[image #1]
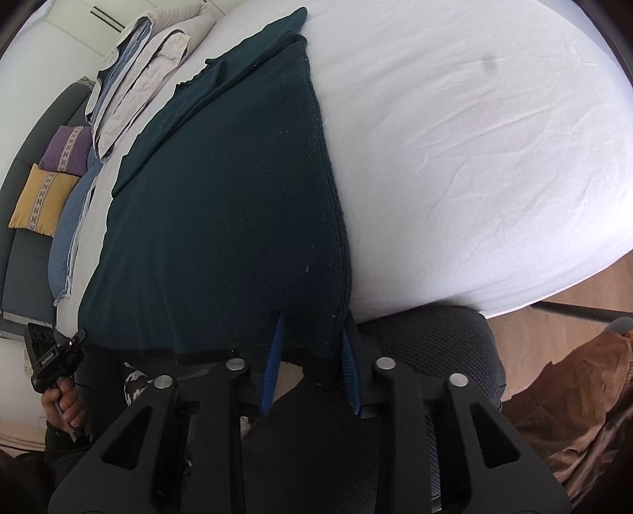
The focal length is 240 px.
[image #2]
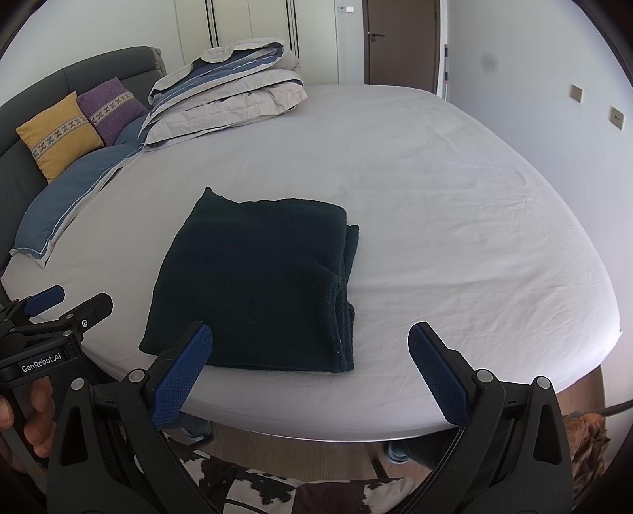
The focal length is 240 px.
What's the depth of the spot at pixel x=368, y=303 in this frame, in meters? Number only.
0.279
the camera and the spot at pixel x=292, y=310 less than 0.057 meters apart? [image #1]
no
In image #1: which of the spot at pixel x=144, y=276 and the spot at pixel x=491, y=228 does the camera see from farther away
spot at pixel x=144, y=276
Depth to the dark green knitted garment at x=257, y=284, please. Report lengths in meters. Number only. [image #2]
0.255
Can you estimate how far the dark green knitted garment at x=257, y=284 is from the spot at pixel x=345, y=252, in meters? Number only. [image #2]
0.119
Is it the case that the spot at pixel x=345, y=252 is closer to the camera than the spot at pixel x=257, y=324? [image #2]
no
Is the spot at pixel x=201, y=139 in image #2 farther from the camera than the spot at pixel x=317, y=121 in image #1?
yes
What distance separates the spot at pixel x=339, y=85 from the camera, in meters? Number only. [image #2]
1.199
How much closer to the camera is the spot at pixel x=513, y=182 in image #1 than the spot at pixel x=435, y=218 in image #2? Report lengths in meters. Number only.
0.283
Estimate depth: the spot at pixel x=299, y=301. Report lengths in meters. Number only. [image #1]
0.124
